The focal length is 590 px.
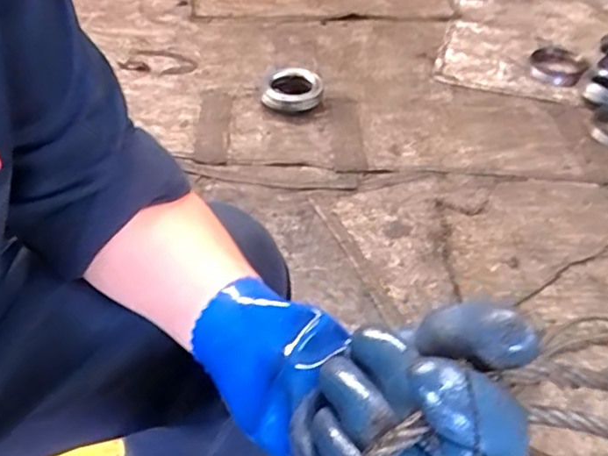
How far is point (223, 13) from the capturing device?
186.5cm

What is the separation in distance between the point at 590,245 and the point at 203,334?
987mm

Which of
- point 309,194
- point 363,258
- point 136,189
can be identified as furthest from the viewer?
point 309,194

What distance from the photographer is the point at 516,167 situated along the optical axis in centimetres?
130.6

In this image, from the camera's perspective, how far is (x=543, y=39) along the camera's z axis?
1.819 metres

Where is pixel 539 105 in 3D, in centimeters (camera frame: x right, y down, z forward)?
(59.6, -31.1, 152.7)

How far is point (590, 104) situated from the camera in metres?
1.483

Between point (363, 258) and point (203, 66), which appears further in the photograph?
point (203, 66)

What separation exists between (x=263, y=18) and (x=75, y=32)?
64.62 inches

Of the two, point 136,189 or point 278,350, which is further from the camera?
point 136,189

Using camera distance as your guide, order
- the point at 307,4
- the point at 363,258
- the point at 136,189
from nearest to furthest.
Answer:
the point at 136,189 → the point at 363,258 → the point at 307,4

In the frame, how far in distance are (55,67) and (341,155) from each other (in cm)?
105.9

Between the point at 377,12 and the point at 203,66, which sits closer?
the point at 203,66

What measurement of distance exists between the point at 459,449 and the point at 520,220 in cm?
101.8

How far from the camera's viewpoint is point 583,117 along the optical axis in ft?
4.819

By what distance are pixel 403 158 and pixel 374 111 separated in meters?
0.200

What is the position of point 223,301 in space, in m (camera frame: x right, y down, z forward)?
(-0.048, 0.043, 0.347)

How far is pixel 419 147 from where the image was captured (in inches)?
54.58

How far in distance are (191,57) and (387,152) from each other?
2.136 ft

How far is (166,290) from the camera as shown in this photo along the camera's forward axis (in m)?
0.356

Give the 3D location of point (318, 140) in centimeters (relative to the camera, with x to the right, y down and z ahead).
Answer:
(3.4, -20.3, 137.5)

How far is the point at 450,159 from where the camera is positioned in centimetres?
135.2

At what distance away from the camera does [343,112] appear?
1.466 meters
